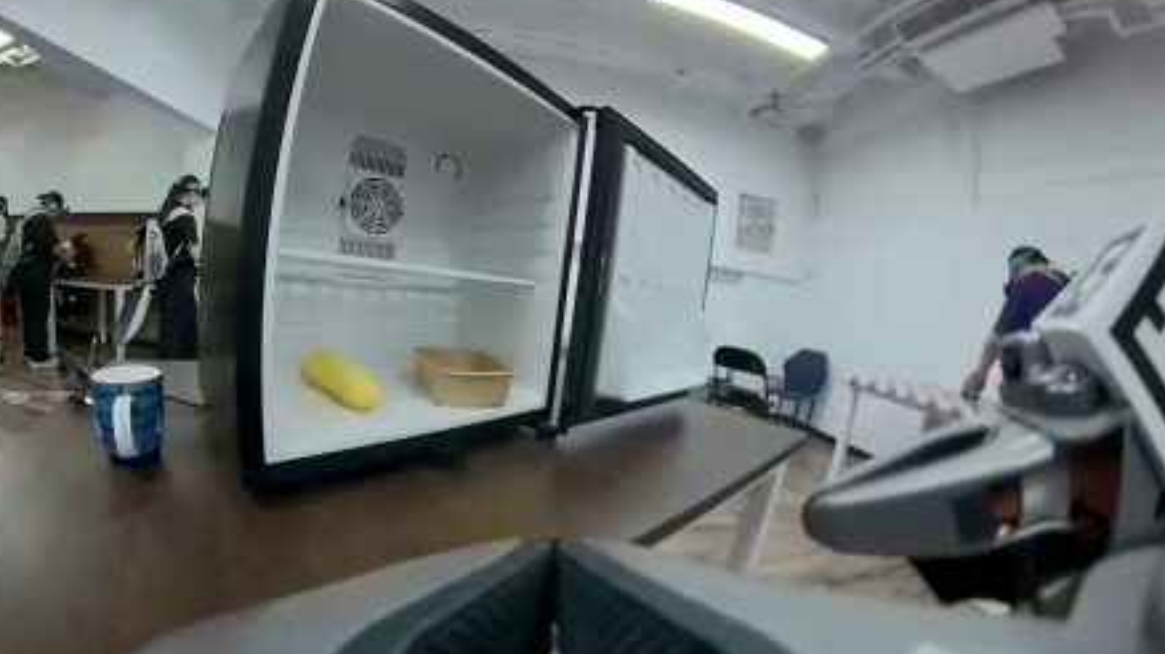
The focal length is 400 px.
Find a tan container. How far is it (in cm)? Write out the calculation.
Pixel: (461, 378)
Edges: (418, 377), (509, 377)
Span in the image = 509 - 418 = 91 px
Physical span ~ 11.7 cm
Distance = focal length * physical span / span in the image = 400 * 11.7 / 91 = 51.4 cm
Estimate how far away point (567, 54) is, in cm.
308.6
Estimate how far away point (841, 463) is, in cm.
207.9
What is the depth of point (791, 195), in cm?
356.6
